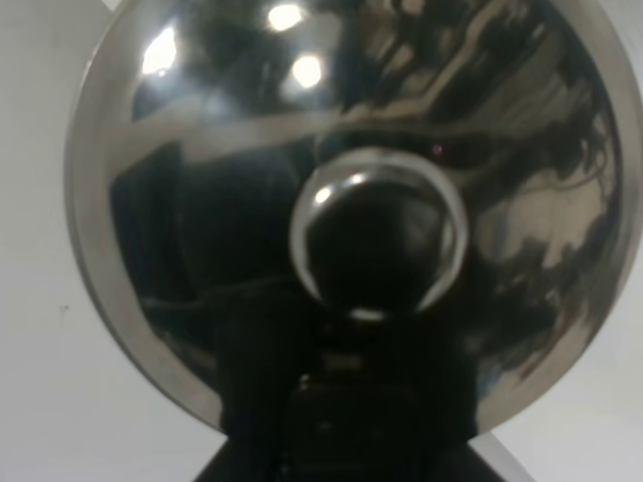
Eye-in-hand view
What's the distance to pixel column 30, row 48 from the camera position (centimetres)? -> 31.6
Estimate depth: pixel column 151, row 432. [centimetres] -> 36.0
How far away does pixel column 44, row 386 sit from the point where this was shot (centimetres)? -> 33.9
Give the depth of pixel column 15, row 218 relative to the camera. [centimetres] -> 32.0
